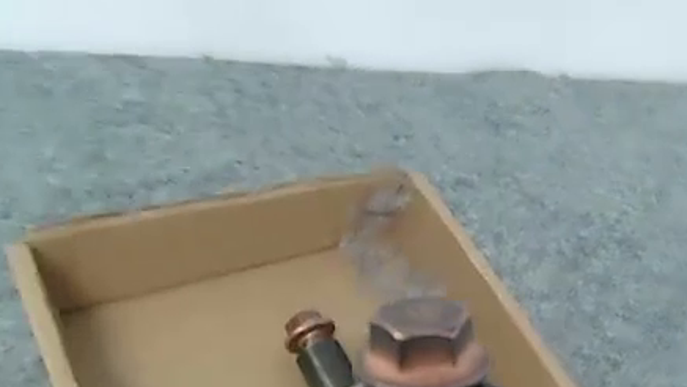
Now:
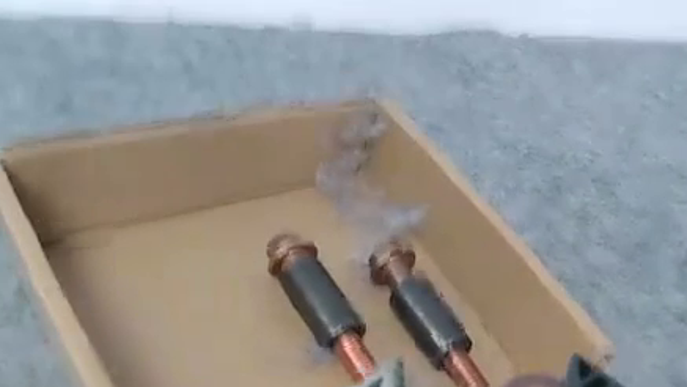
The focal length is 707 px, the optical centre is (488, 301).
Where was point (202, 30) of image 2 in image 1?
[235, 67]
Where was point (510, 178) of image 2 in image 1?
[532, 240]
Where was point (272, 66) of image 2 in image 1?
[303, 109]
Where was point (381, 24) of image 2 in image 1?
[414, 64]
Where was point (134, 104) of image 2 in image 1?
[165, 151]
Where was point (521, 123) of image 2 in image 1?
[547, 177]
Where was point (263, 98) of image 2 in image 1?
[292, 145]
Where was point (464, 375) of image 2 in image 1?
out of view
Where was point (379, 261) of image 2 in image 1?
hidden
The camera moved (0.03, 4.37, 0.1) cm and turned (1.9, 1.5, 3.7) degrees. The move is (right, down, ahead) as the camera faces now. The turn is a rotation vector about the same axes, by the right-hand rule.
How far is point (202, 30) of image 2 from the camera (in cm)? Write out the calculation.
Same point in image 1: (235, 67)
Lens distortion: small
With the camera's turn undone = (235, 67) rotated by (-1.9, -1.5, -3.7) degrees = (203, 108)
Shift in y = 108 − 30 = 78 px
Pixels from centre = 108 − 301 = -193 px
Depth = (focal length × move down − pixels from centre × move ahead) ÷ shift = (707 × 4.37 − (-193) × 0.1) ÷ 78 = (3089.59 − (-19.3)) ÷ 78 = 3108.89 ÷ 78 = 39.9 cm
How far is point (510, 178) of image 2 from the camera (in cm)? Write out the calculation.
Same point in image 1: (532, 240)
Lens distortion: small
With the camera's turn undone = (532, 240) rotated by (-1.9, -1.5, -3.7) degrees = (510, 262)
Shift in y = 262 − 178 = 84 px
Pixels from centre = 262 − 301 = -39 px
Depth = (focal length × move down − pixels from centre × move ahead) ÷ shift = (707 × 4.37 − (-39) × 0.1) ÷ 84 = (3089.59 − (-3.9)) ÷ 84 = 3093.49 ÷ 84 = 36.8 cm
